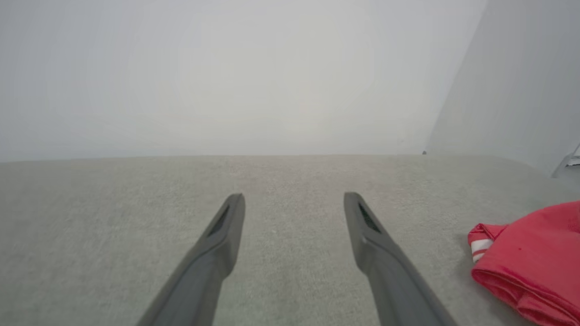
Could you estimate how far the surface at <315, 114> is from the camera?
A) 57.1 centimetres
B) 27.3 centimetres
A
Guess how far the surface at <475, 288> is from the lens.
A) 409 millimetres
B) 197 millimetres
B
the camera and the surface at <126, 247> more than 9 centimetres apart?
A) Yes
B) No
A
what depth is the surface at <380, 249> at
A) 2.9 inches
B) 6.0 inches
A
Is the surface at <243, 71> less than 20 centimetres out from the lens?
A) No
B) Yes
A
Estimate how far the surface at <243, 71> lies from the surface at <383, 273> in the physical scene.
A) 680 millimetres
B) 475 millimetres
B
